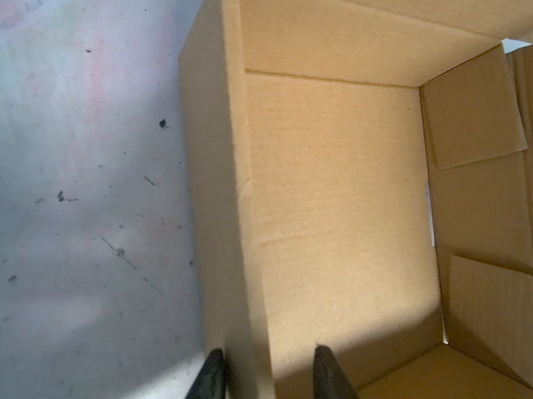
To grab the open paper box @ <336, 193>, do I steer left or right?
Right.
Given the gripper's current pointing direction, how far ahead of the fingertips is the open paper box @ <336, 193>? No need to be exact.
8 centimeters.
